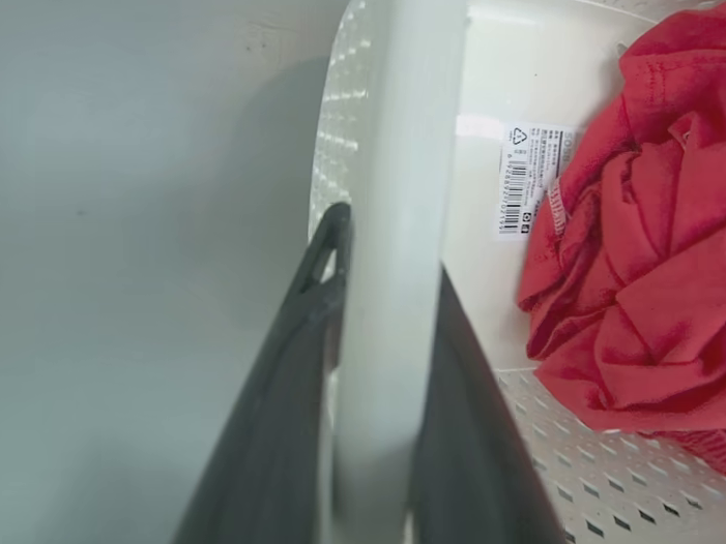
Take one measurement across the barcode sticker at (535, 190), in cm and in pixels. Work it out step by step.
Actual size ≈ 5.1 cm
Opposite edges: (531, 229), (542, 124)
Size in the image = sqrt((542 - 531)^2 + (229 - 124)^2) = 106 px
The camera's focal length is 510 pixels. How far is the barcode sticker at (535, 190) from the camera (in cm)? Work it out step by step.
Distance = focal length * actual size / size in the image = 510 * 5.1 / 106 = 24.5 cm
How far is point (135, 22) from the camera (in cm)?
19.6
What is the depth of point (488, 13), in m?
0.225
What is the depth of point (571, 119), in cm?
24.3
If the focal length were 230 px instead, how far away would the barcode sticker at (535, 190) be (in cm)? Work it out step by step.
Distance = focal length * actual size / size in the image = 230 * 5.1 / 106 = 11.1 cm
